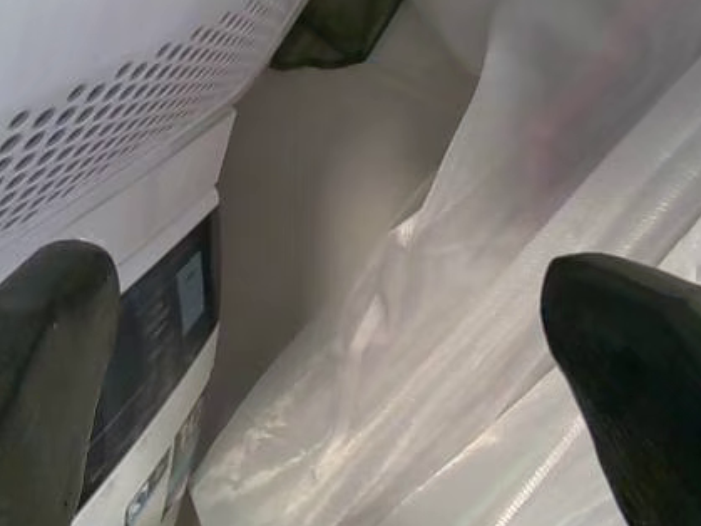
Q: Which is nearer to the camera, would you say: pixel 206,238 or pixel 161,14? Reply in plain English.
A: The closer one is pixel 161,14.
Q: what depth is pixel 514,158 at
Measure in mm. Reply in plain English.
A: Estimated at 337 millimetres.
Q: From the camera's point of view, which is nearer: pixel 241,79 or pixel 633,451? Reply in plain English.
A: That would be pixel 633,451.
Q: How far back from the lens is pixel 114,484 in mm? Reply in plain English.
A: Maybe 322 millimetres.
Q: Would you say pixel 251,24 sits under 410 millimetres away from the camera? (Y/N)
A: Y
Q: In the actual world, pixel 633,451 is how far from pixel 206,238 in mm? Reply in plain English.
A: It's about 297 millimetres.
